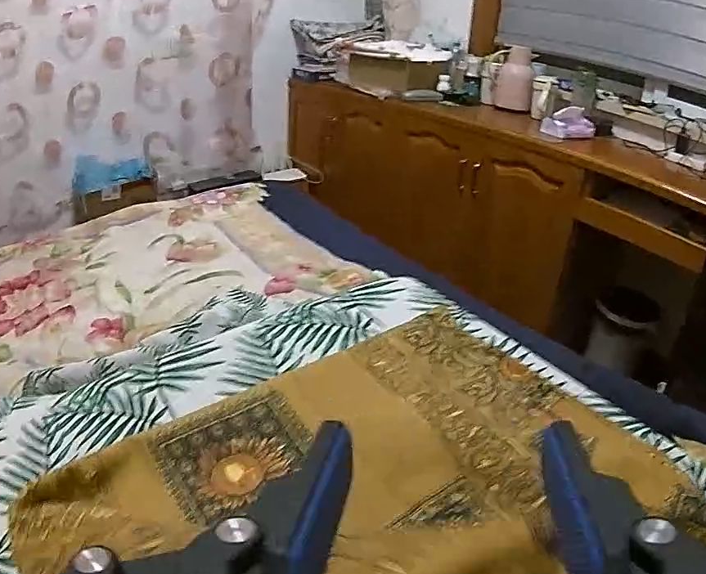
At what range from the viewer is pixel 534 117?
1.601 metres

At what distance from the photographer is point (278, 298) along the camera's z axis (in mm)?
986

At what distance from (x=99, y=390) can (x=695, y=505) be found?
1.423ft

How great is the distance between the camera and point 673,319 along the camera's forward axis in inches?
55.56

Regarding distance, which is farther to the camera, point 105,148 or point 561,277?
point 105,148

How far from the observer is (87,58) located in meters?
1.633

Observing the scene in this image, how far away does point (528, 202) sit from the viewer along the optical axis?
141.2 centimetres

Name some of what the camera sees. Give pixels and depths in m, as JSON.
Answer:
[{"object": "floral bedspread", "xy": [51, 294], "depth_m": 0.978}, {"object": "bin", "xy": [623, 327], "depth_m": 1.450}, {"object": "garment", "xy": [460, 417], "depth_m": 0.300}]

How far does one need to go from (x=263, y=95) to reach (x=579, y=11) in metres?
1.387

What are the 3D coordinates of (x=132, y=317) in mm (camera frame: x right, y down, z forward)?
(-425, 53, 909)

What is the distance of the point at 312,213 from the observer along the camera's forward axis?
1391 millimetres

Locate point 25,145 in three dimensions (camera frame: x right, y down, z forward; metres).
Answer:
(-1.287, -0.543, 1.614)

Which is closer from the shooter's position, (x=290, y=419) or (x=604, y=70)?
(x=290, y=419)

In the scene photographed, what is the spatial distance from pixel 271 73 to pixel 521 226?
138.8 cm

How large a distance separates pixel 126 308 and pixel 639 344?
1.478 metres

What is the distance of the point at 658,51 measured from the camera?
135.3cm

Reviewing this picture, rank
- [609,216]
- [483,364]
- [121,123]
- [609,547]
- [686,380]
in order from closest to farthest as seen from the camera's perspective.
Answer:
[609,547]
[483,364]
[686,380]
[609,216]
[121,123]

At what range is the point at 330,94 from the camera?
6.648 feet
